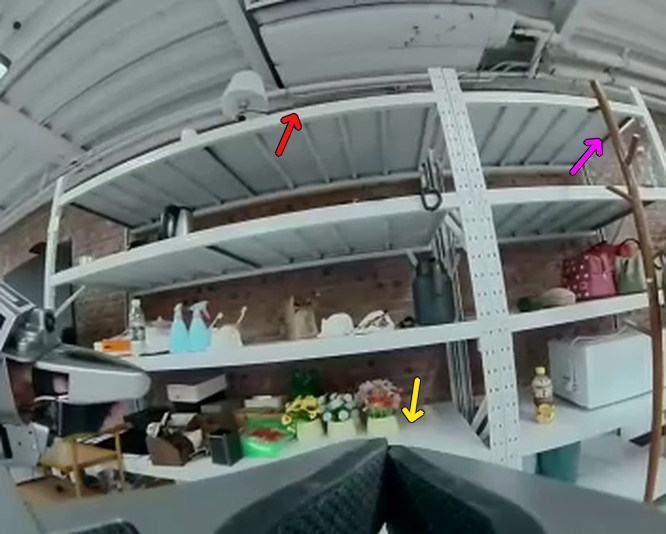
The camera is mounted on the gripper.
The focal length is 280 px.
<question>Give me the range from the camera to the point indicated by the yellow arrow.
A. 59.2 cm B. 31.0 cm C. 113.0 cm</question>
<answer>C</answer>
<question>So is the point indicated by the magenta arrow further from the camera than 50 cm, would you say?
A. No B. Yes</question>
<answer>B</answer>
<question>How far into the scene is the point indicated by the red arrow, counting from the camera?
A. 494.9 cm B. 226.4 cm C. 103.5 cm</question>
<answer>C</answer>
